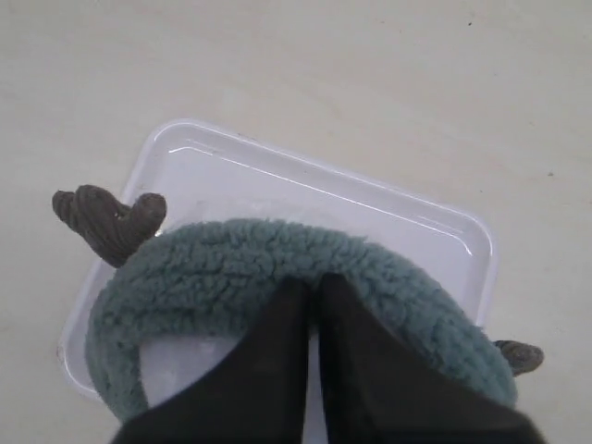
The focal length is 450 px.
[request] Which is further into the scene, pixel (396, 232) or the point near (214, 268)?
[reply] pixel (396, 232)
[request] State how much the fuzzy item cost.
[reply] Can't tell from the photo.
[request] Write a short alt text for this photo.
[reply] A fuzzy blue-green item with brownish-grey ends lies across a white tray on a pale surface, with dark gripper fingers in front.
[request] Quick check: how far is the point near (214, 268) from pixel (318, 139)?
[reply] roughly 229 mm
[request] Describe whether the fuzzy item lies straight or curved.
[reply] It lies curved in an arch.
